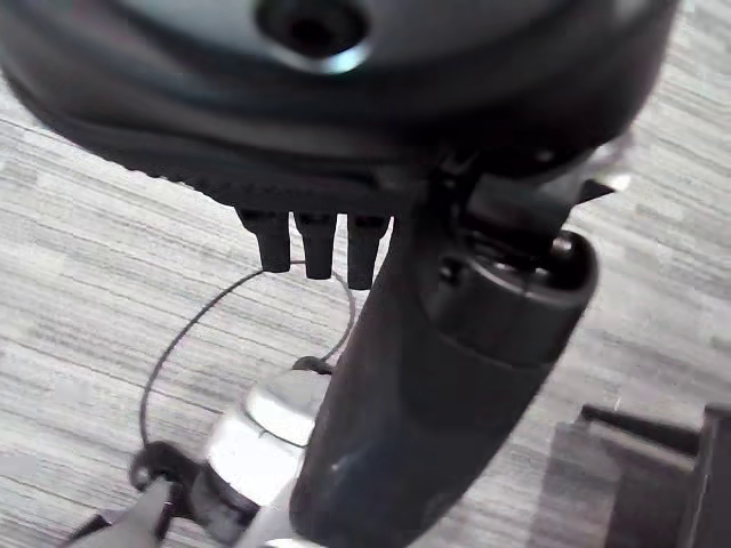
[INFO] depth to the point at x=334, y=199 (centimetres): 7.2
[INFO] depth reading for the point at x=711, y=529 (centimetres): 34.7
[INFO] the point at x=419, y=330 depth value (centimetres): 8.1
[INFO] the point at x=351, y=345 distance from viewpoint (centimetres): 11.2
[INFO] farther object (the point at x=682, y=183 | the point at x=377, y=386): point at x=682, y=183
